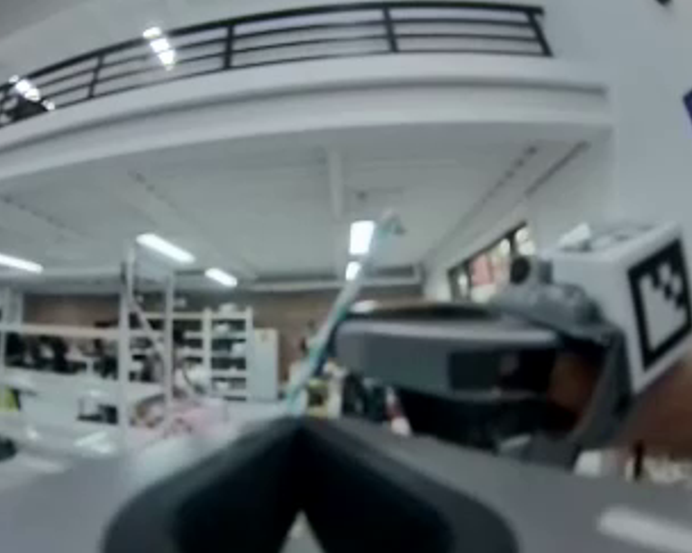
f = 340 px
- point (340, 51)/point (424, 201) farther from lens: point (424, 201)
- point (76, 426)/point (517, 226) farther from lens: point (517, 226)
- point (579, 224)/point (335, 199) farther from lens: point (335, 199)
